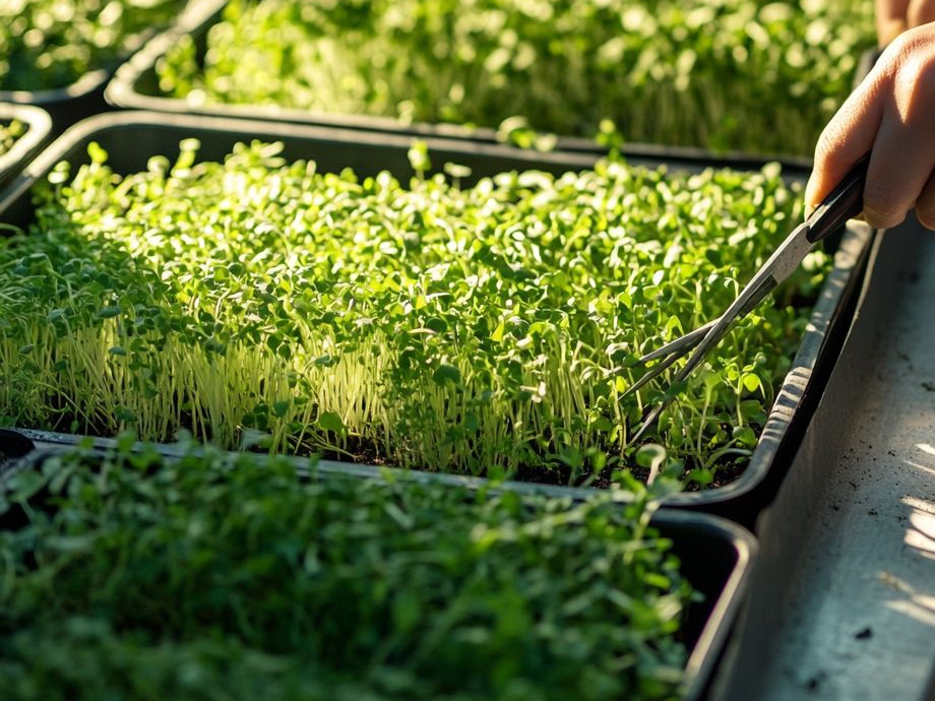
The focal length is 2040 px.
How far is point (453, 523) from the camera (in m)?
0.862
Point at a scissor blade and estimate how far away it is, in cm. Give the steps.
Location: (737, 311)
Edge pixels: (631, 441), (807, 226)
Span in the image = √((807 − 631)² + (441 − 226)²) = 278 px
Actual span ≈ 13.1 cm
Depth = focal length × actual span / span in the image = 2040 × 13.1 / 278 = 96.1 cm
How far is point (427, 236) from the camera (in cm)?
106.9
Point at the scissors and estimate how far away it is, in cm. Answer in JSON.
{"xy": [783, 255], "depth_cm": 96.0}
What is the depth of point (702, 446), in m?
0.995
